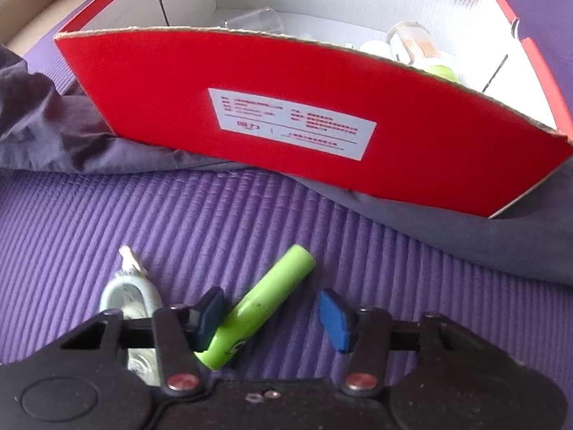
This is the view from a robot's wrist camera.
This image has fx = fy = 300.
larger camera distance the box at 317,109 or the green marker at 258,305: green marker
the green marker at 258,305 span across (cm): 1.6
